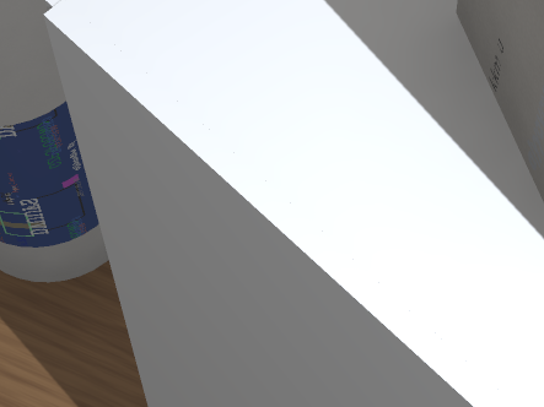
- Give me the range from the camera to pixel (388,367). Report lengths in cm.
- 39.4 cm
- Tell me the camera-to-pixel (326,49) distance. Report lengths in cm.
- 41.0 cm
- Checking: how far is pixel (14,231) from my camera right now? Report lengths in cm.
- 80.0 cm
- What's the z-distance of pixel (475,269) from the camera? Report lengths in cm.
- 38.2 cm
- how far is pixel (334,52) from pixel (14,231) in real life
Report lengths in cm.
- 41.7 cm
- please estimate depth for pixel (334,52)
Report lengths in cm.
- 40.9 cm
